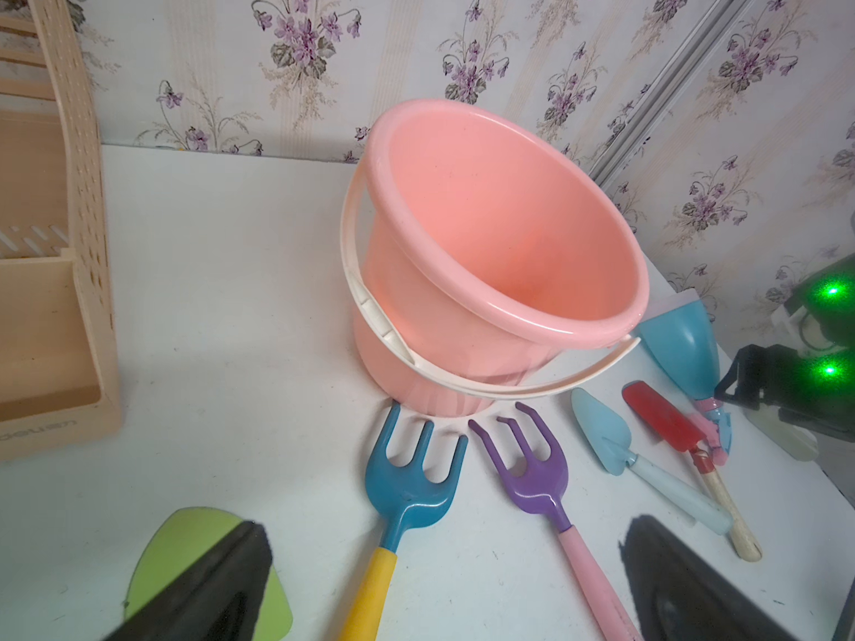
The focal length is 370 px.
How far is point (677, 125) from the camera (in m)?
0.740
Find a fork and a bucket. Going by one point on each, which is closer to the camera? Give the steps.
Fork: at (535, 491), depth ≈ 32.9 cm
Bucket: at (520, 278), depth ≈ 38.4 cm
Comparison: 32.9 < 38.4
Closer to the camera: fork
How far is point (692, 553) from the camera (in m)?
0.079
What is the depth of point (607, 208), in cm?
30.9
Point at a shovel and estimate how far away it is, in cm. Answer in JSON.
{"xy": [605, 428], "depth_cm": 41.7}
